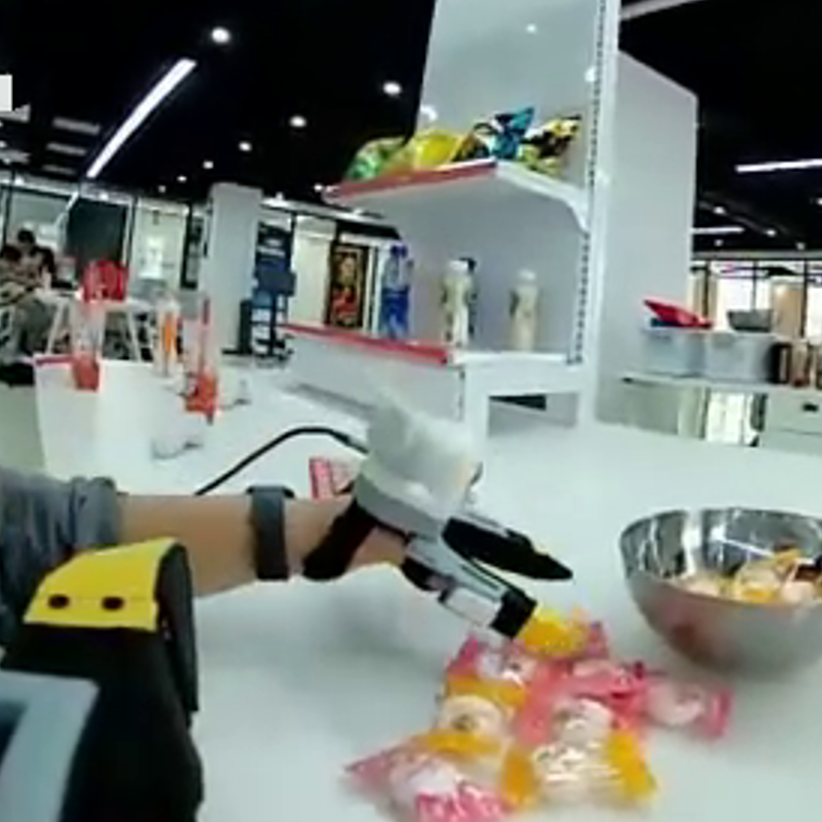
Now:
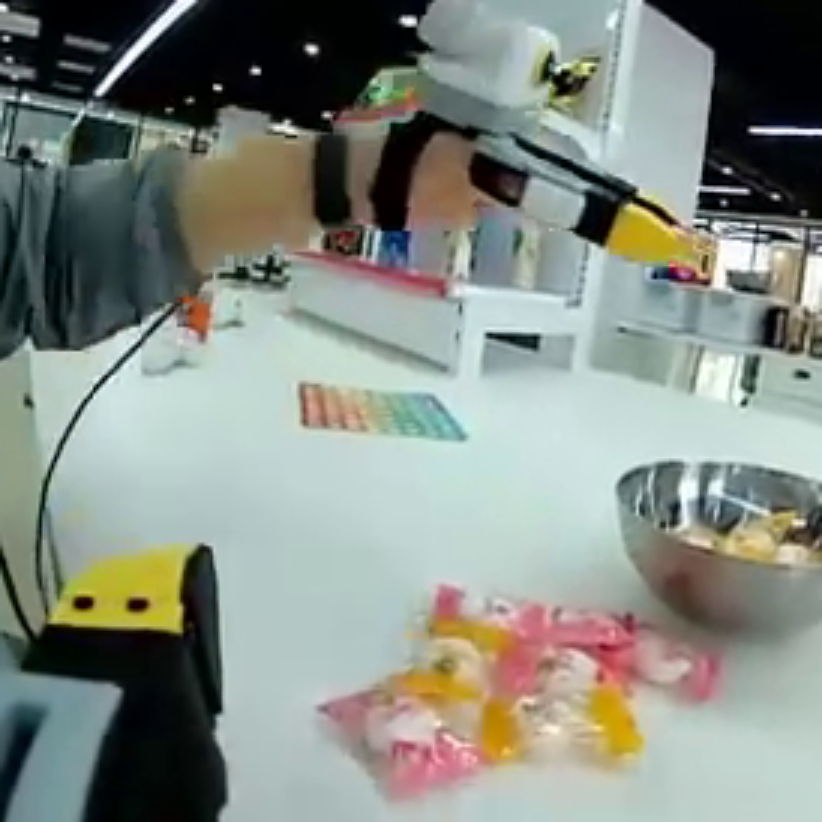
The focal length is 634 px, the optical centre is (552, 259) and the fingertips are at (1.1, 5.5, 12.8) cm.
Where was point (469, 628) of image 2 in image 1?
[486, 686]
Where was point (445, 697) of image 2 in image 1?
[465, 752]
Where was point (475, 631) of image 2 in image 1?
[491, 689]
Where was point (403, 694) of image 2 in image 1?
[424, 751]
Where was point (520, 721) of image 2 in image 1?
[538, 770]
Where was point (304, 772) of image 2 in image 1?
out of view
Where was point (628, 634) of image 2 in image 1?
[639, 681]
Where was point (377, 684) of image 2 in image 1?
[399, 744]
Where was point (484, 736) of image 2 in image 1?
[504, 786]
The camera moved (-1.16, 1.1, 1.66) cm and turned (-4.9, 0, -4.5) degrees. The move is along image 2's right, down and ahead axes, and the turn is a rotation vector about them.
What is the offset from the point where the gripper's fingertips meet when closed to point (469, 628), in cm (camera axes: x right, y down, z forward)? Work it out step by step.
Same point in image 1: (486, 686)
Lens distortion: too large to triangulate
Depth: about 32.0 cm
Right of the camera: about -4.8 cm
Down from the camera: about 21.4 cm
From the fingertips = (right, down, depth) - fingertips = (-4.8, 21.4, 32.0) - (1.1, 5.5, 12.8) = (-5.9, 15.9, 19.2) cm
If I closed now, would that point be between the fingertips? no
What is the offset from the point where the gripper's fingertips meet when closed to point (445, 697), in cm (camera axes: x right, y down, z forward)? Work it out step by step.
Same point in image 1: (465, 752)
Lens distortion: too large to triangulate
Depth: about 25.6 cm
Right of the camera: about -5.3 cm
Down from the camera: about 21.8 cm
From the fingertips = (right, down, depth) - fingertips = (-5.3, 21.8, 25.6) - (1.1, 5.5, 12.8) = (-6.4, 16.3, 12.8) cm
If I closed now, would that point be between the fingertips? no
